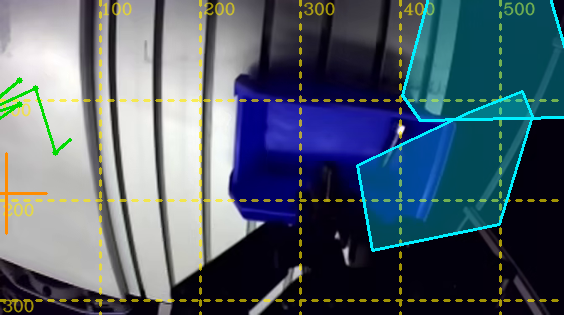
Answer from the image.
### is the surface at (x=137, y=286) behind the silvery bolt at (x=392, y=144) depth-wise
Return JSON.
{"answer": true}

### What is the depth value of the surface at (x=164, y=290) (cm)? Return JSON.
{"answer_cm": 40.1}

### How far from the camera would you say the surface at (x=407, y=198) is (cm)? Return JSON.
{"answer_cm": 27.2}

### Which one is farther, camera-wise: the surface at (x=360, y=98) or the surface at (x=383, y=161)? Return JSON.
{"answer": "surface at (x=383, y=161)"}

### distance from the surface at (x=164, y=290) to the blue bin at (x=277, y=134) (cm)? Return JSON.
{"answer_cm": 27.4}

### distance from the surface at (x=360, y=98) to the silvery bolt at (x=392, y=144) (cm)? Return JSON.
{"answer_cm": 7.4}

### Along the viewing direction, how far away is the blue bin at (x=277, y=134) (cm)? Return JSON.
{"answer_cm": 29.7}

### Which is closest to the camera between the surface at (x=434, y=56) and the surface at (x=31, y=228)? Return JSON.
{"answer": "surface at (x=434, y=56)"}

